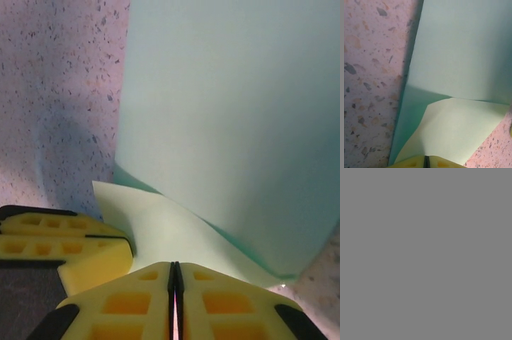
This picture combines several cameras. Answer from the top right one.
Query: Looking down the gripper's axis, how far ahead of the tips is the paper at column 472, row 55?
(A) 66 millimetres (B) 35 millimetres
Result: (B) 35 millimetres
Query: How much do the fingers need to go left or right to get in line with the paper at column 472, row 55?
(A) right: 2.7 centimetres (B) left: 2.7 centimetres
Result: (A) right: 2.7 centimetres
